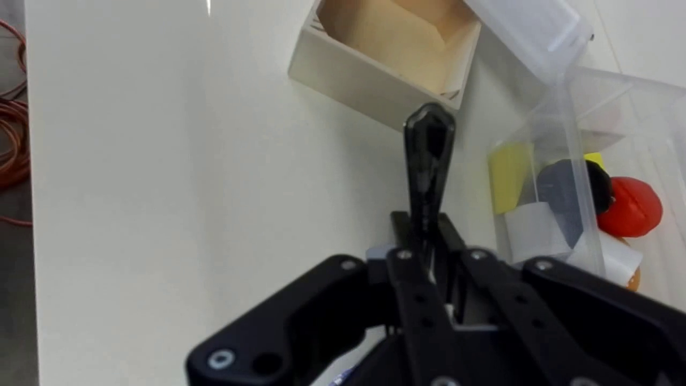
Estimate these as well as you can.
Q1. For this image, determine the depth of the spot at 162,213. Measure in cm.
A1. That's 27.2 centimeters.

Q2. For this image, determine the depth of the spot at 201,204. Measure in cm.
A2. That's 28.2 centimeters.

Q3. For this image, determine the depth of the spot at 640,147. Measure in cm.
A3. That's 38.9 centimeters.

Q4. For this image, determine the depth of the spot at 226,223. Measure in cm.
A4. That's 28.4 centimeters.

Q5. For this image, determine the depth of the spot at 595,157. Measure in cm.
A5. That's 37.7 centimeters.

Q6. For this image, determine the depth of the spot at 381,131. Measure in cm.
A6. That's 34.6 centimeters.

